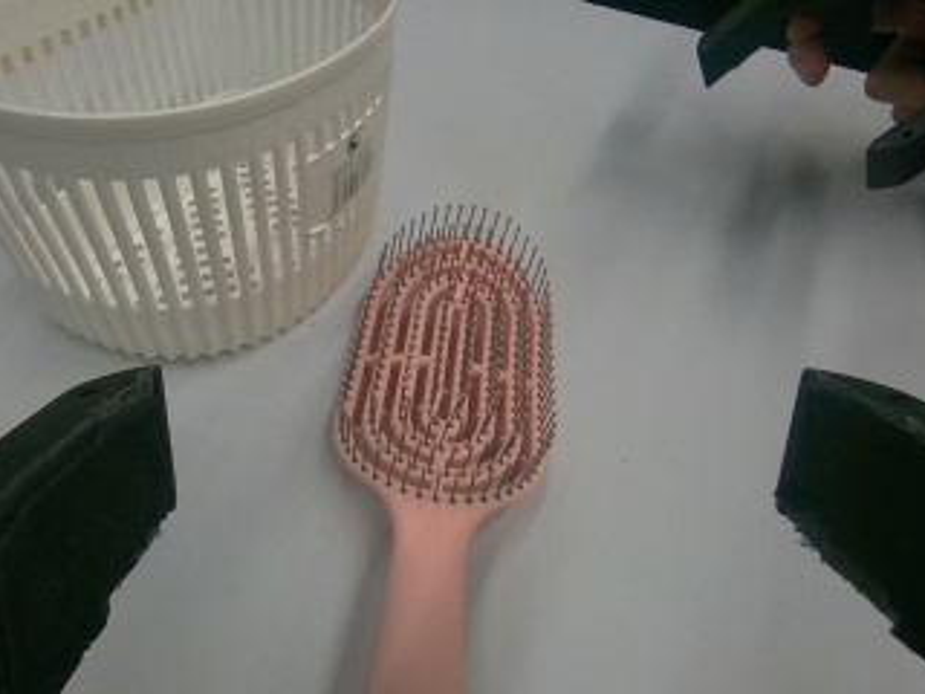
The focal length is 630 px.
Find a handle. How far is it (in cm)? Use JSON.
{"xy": [417, 666], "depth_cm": 15.0}
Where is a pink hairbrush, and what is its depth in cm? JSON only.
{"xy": [446, 400], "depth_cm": 21.5}
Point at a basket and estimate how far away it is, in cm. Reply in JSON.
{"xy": [157, 128], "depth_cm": 15.1}
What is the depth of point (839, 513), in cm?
7.8
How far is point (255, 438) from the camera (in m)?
0.212
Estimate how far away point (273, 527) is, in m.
0.192
